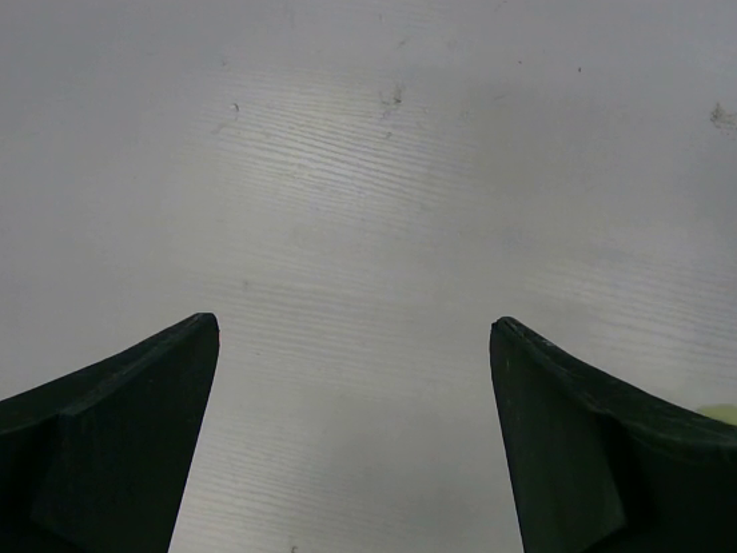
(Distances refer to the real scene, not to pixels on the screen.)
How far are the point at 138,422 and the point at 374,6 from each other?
28.4 cm

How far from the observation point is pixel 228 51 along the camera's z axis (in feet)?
1.006

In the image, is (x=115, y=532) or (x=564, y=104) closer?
(x=115, y=532)

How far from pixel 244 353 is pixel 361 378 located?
0.069 meters

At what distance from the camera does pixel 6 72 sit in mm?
308

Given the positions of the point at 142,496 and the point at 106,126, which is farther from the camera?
the point at 106,126

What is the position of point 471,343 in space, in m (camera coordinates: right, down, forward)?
(0.060, 0.039, 0.302)

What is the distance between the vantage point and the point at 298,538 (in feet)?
0.985

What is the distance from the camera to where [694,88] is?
30.4 cm

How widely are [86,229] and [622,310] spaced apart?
12.51 inches

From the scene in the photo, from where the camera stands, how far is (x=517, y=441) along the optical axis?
121mm

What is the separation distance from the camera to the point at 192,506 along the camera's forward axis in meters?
0.301

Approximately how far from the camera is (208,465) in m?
0.302

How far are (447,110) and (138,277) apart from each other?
206mm

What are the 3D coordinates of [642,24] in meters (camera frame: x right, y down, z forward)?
(0.164, -0.150, 0.305)

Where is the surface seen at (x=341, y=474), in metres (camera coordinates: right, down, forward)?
(-0.016, 0.114, 0.301)

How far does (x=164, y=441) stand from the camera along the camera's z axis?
4.47 inches

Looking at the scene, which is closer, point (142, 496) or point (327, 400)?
point (142, 496)

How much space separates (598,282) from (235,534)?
0.255 m

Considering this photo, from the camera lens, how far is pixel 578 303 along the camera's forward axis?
302 mm

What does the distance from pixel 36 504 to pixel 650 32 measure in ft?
1.189
